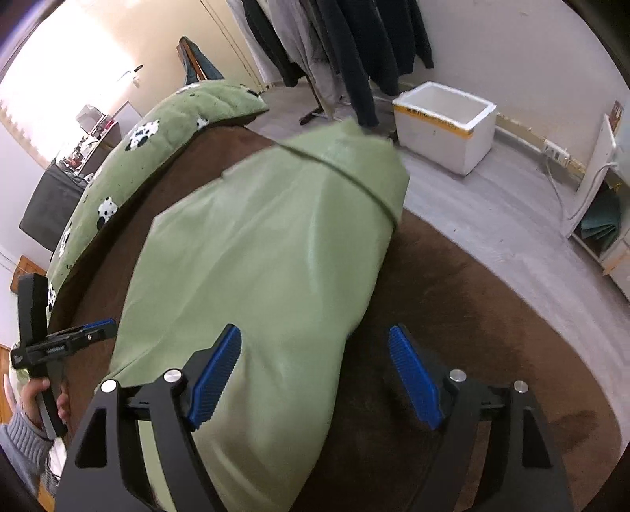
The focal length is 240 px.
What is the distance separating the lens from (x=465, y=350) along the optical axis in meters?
0.140

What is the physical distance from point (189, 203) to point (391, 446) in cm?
26.9

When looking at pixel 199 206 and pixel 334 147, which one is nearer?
pixel 334 147

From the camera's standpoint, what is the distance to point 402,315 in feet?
0.564

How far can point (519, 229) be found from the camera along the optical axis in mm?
556

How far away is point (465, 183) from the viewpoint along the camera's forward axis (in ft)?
2.299

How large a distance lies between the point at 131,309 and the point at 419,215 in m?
0.773

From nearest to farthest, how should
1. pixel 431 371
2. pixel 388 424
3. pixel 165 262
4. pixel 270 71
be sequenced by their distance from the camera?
pixel 431 371 < pixel 388 424 < pixel 165 262 < pixel 270 71

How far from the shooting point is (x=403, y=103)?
688 millimetres

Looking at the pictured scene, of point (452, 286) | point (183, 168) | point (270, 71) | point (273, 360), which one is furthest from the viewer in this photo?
point (270, 71)

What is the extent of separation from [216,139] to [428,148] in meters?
0.717

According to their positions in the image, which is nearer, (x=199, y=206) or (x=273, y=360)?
(x=273, y=360)

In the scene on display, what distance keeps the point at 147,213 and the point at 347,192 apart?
0.534 m

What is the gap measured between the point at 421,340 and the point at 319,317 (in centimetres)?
9.0

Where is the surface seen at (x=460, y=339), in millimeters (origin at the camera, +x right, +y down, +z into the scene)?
(105, 55, 146)

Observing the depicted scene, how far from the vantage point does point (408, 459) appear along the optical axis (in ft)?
0.391

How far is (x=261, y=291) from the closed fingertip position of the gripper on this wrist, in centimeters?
3.8

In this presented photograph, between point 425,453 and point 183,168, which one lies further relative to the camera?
point 183,168

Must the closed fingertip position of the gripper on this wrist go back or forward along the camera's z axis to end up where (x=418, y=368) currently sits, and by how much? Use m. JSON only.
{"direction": "back", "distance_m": 0.051}

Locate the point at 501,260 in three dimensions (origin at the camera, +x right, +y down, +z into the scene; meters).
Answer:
(0.547, -0.008, 0.550)

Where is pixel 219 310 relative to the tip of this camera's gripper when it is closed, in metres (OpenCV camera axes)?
(-0.063, -0.005, 0.021)

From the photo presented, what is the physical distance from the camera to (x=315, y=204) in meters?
0.137

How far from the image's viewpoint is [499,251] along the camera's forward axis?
56.4cm

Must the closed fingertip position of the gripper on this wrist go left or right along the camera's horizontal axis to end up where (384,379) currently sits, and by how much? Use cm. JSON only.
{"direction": "right", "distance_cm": 5.0}

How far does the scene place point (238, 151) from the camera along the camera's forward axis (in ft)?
1.269

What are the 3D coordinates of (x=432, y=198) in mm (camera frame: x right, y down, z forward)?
(403, -219, 728)

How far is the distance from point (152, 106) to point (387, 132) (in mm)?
1803
